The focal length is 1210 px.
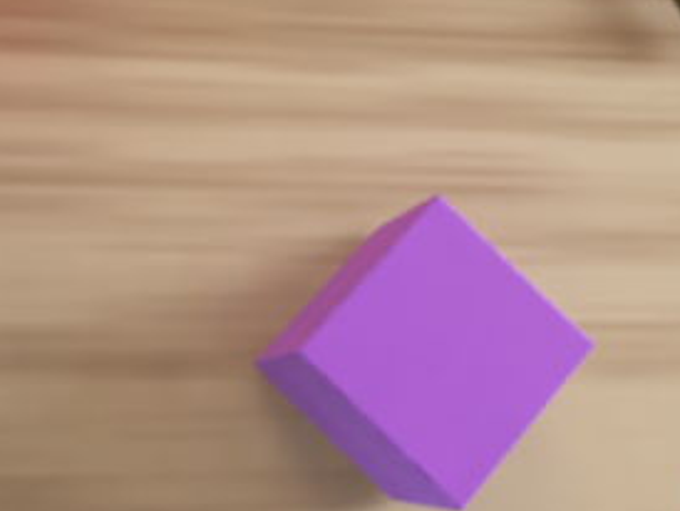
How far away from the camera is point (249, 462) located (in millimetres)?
246

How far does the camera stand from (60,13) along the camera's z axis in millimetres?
249

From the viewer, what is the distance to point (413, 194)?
26.4 cm

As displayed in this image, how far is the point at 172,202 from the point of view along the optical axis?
0.250 metres

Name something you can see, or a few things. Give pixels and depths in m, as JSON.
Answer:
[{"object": "block", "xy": [425, 358], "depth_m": 0.218}]

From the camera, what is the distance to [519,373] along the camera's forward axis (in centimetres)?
22.2

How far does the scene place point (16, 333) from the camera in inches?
9.36
